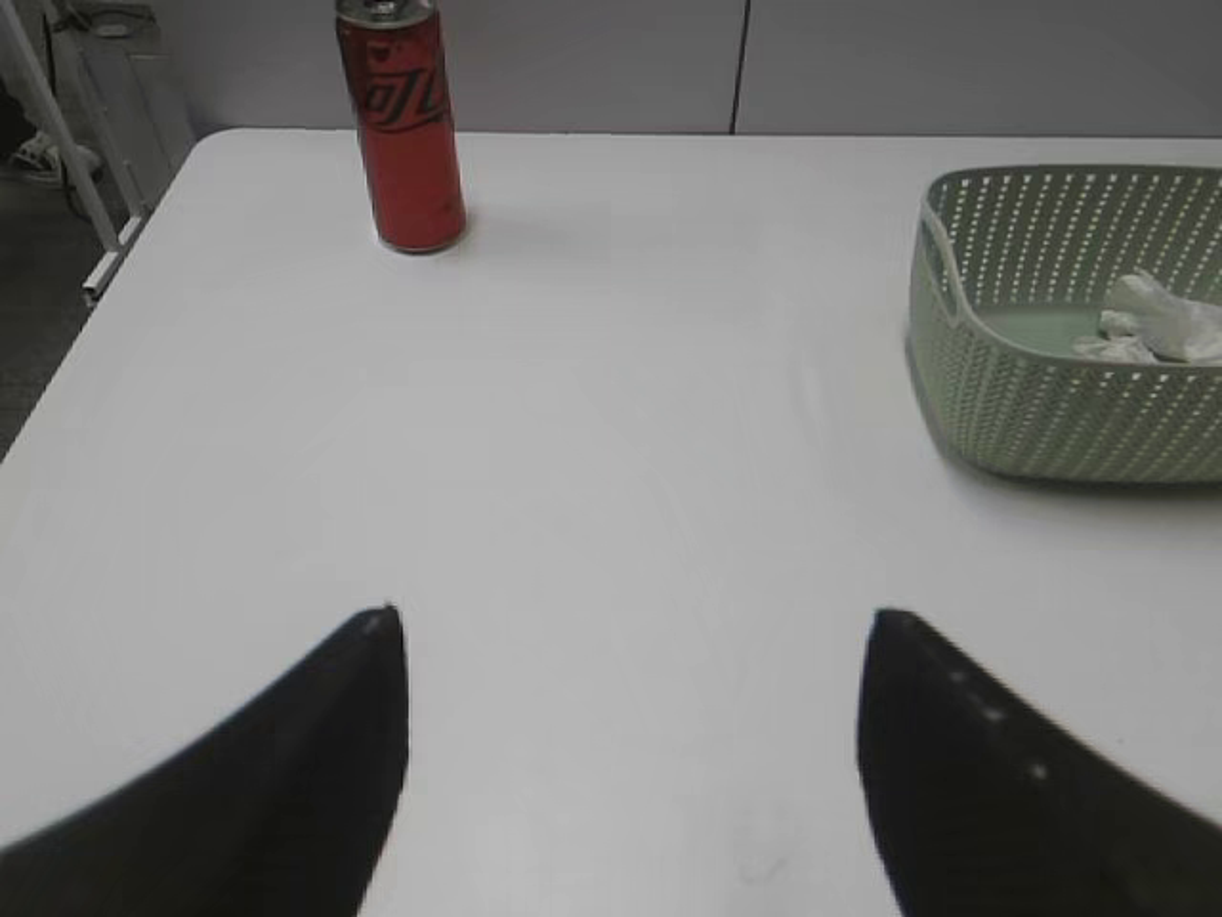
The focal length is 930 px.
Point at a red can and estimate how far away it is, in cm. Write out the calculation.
Position in the image: (403, 125)
Edge pixels: (357, 130), (451, 118)
Size in pixels = sqrt((451 - 357)^2 + (130 - 118)^2) = 95 px
True size ≈ 5.2 cm
Distance = focal length * true size / size in pixels = 930 * 5.2 / 95 = 50.9 cm
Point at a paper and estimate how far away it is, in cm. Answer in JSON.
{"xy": [1156, 321], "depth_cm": 49.8}
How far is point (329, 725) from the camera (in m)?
0.092
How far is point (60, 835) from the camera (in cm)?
7.1
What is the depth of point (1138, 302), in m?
0.497
